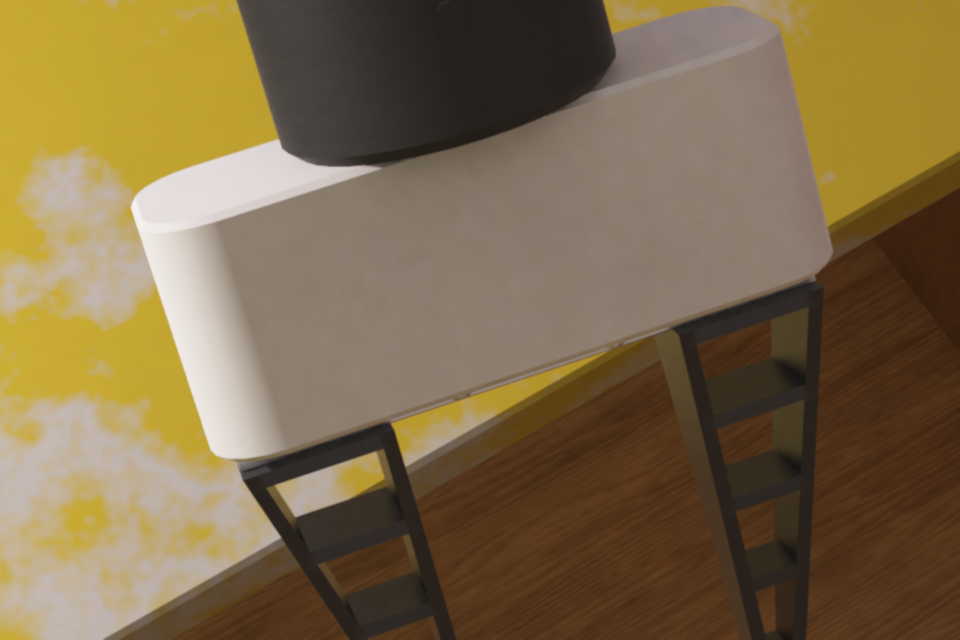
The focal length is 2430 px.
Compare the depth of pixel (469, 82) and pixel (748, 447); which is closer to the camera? pixel (469, 82)
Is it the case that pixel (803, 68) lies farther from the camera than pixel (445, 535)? no
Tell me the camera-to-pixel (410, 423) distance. 76.7 centimetres
